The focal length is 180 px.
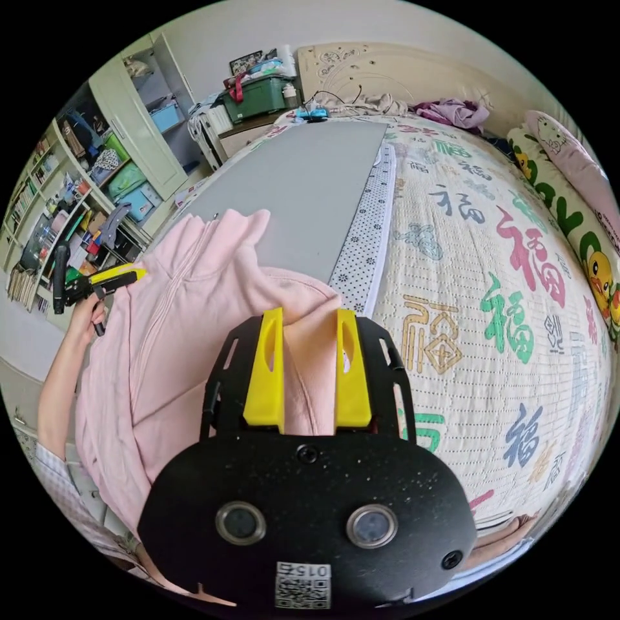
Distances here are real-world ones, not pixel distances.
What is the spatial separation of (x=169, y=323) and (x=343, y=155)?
1.912 ft

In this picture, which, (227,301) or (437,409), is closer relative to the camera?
(437,409)

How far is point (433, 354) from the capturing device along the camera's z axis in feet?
0.589

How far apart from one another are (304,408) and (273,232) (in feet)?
0.885

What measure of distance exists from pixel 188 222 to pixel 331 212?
305 mm

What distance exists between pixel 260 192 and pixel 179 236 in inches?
8.51

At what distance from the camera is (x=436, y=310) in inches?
7.76

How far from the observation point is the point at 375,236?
0.252 meters

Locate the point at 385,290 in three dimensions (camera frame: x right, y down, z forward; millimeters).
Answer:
(101, -32, 221)

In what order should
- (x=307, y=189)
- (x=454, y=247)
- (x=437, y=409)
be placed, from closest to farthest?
(x=437, y=409), (x=454, y=247), (x=307, y=189)

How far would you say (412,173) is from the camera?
1.054 feet

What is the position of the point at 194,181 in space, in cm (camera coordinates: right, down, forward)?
(-162.6, -193.2, 187.4)

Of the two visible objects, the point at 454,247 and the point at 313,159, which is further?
the point at 313,159

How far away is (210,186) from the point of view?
1.592ft

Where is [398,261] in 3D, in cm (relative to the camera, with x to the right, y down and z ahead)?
(12.8, -7.7, 23.3)

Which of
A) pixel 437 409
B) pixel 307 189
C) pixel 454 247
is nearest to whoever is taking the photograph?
pixel 437 409

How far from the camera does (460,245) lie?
22.4 centimetres

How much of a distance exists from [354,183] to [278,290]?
0.307 meters

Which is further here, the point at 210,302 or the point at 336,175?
the point at 336,175

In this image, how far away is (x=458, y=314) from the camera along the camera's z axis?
0.188 meters

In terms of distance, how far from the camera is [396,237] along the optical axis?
0.821ft

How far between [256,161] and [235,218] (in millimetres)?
430

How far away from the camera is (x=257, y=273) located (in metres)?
0.215
